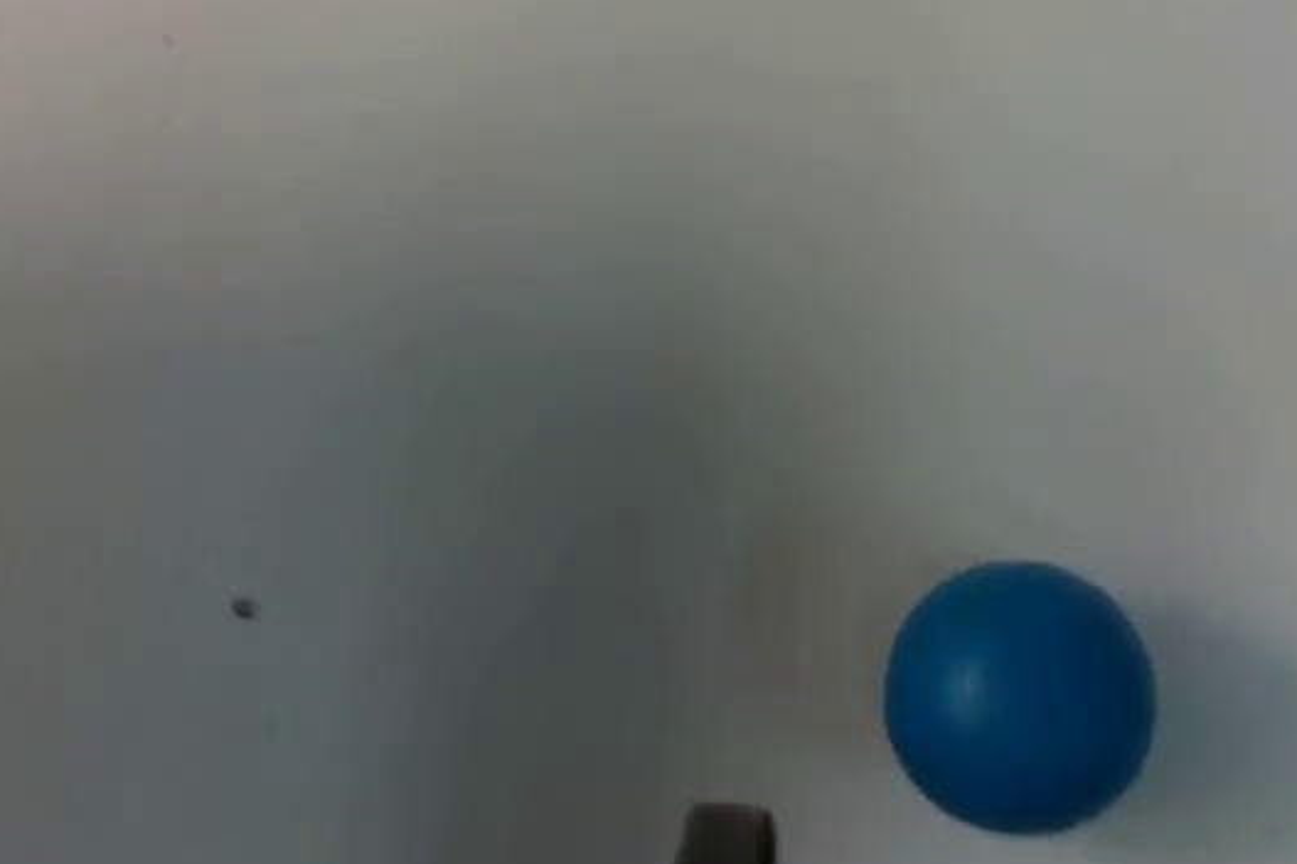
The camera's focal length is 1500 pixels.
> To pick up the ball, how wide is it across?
4.1 cm.
